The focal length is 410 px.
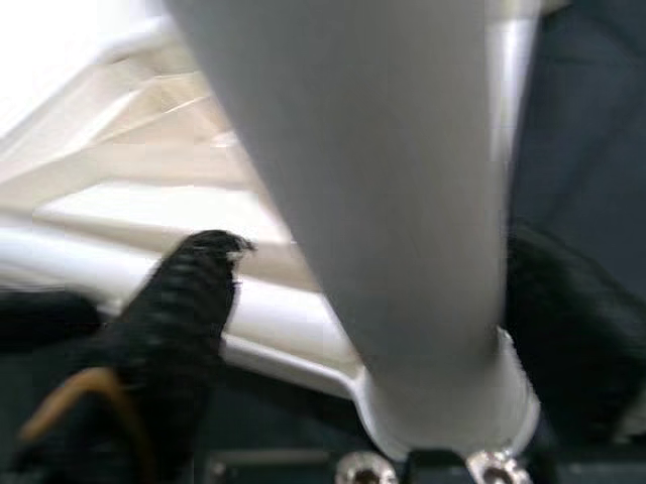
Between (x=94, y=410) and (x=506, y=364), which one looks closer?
(x=94, y=410)

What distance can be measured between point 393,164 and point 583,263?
0.139 feet

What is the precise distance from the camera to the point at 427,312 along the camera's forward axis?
0.069m

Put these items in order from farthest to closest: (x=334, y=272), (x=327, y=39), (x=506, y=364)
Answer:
(x=506, y=364)
(x=334, y=272)
(x=327, y=39)

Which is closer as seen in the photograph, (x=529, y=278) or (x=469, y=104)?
(x=469, y=104)

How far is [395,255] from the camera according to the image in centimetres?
6.0

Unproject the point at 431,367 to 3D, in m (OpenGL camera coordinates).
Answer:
(0.022, -0.026, -0.083)

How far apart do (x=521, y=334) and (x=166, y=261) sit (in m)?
0.071

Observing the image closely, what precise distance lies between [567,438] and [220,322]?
0.214ft

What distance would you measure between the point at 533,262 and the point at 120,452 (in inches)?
2.93

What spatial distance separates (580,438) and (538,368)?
0.50 inches

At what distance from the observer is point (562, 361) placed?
67 millimetres

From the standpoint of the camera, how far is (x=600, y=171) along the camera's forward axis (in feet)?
0.664

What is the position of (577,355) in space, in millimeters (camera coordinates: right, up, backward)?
(40, -18, -64)

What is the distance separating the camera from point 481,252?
0.214 ft

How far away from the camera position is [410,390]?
0.091 meters

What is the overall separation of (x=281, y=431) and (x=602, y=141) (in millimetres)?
215

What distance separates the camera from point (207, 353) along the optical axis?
7.2cm

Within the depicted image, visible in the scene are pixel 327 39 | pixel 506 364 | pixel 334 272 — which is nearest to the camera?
pixel 327 39

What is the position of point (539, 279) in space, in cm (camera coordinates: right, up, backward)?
(3.9, -0.7, -7.3)

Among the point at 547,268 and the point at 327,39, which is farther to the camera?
the point at 547,268

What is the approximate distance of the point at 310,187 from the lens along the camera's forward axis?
57mm

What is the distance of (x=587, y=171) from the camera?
20.4cm
